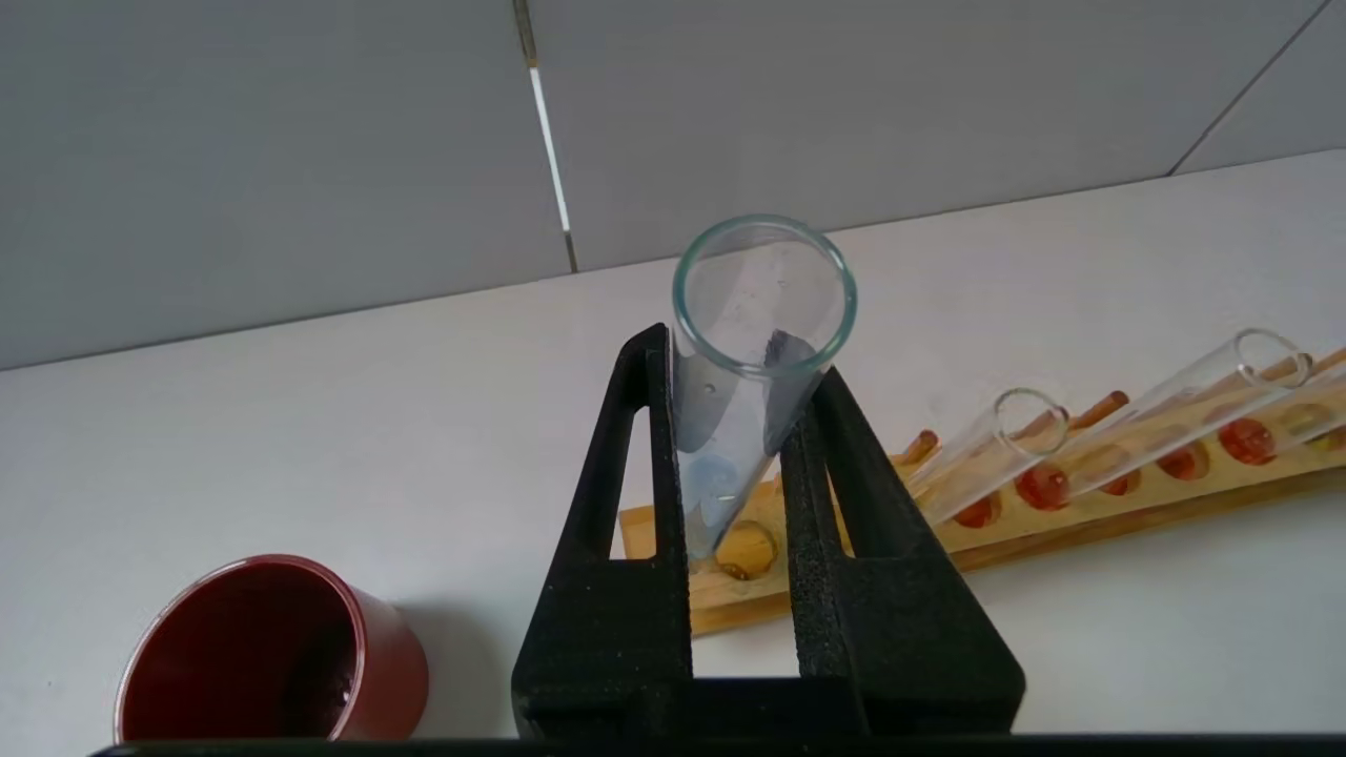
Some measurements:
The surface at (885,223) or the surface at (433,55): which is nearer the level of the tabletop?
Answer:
the surface at (885,223)
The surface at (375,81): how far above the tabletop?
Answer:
15.5 cm
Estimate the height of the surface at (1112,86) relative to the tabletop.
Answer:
9.0 cm
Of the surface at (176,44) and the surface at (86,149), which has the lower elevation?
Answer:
the surface at (86,149)
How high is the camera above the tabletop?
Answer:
34.1 cm
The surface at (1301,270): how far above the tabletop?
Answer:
0.0 cm
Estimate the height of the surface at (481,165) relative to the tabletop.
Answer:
10.1 cm
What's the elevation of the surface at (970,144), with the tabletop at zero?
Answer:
6.2 cm
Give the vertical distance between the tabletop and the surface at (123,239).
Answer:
8.9 cm
